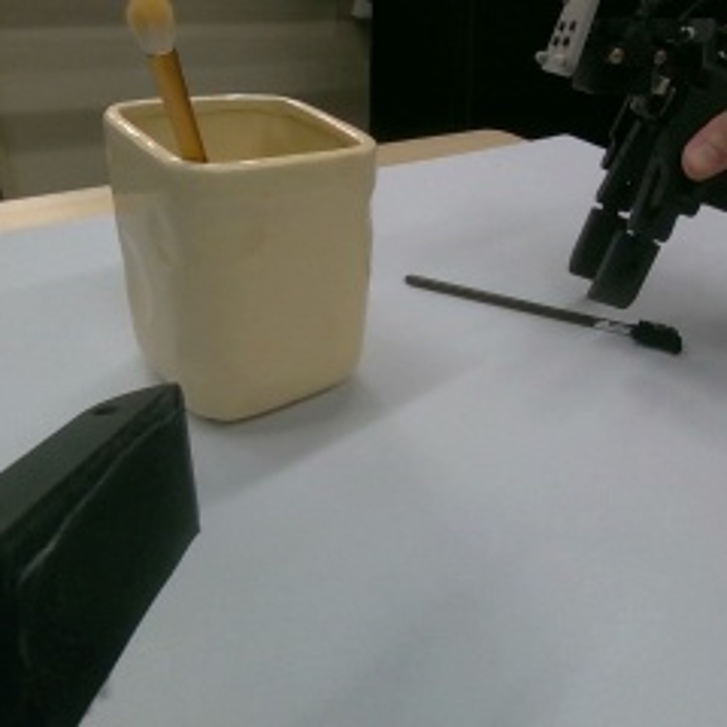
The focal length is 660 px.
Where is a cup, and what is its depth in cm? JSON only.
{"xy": [243, 258], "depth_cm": 22.4}
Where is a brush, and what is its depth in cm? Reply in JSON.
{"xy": [507, 304], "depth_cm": 38.0}
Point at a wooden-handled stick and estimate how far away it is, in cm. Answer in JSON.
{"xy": [165, 77], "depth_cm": 18.6}
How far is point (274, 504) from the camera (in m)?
0.239
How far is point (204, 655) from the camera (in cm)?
19.0
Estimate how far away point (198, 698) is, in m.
0.180
